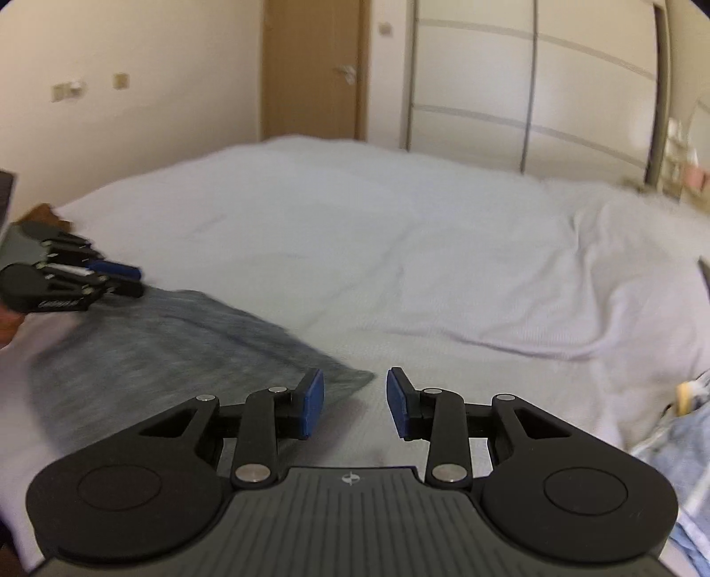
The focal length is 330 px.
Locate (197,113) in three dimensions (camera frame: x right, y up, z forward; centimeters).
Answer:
(-108.1, 131.1, 180.9)

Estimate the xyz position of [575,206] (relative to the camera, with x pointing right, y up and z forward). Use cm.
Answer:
(35.3, 15.6, 42.6)

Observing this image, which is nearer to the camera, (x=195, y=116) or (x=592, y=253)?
(x=592, y=253)

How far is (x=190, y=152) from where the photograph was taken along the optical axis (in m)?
1.900

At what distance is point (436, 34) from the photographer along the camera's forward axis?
161.2cm

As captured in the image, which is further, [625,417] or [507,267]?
[507,267]

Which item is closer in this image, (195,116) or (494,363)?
(494,363)

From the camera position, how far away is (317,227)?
0.355 metres

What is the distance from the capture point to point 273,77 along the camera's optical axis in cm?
221.6

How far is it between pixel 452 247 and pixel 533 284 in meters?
0.093

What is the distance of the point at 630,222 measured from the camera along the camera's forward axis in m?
0.373

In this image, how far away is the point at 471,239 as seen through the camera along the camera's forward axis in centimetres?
33.9

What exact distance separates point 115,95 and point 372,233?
1978 mm

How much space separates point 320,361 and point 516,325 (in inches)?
5.93

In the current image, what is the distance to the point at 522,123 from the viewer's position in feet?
5.596

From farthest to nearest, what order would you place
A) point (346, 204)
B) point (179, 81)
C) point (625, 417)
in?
1. point (179, 81)
2. point (346, 204)
3. point (625, 417)

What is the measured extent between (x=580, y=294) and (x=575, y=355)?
0.317 ft

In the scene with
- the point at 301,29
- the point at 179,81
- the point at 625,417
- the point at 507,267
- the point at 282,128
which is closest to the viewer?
the point at 625,417

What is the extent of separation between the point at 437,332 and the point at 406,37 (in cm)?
233.8

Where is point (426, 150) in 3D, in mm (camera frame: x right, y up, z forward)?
(509, 1087, 2120)

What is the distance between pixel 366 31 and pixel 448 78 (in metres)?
0.668

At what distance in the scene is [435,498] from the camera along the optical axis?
0.051 meters

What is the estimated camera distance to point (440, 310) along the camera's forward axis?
245 millimetres
